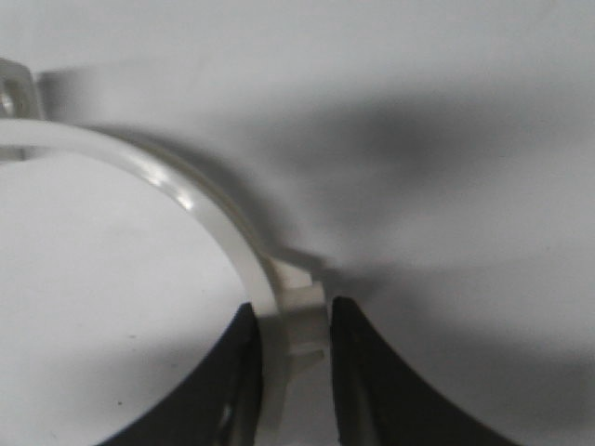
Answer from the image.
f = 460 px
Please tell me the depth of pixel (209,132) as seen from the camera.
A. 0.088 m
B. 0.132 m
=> B.
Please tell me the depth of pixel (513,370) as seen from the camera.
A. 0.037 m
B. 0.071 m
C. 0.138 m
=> C.
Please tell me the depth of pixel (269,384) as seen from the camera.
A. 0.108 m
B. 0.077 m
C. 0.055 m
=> B.
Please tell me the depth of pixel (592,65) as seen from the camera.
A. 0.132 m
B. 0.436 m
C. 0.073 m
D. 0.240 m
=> A.
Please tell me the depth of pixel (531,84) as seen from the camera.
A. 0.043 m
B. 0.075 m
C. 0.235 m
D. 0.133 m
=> D.
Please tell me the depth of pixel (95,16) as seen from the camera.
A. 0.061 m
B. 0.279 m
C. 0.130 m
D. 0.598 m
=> C.
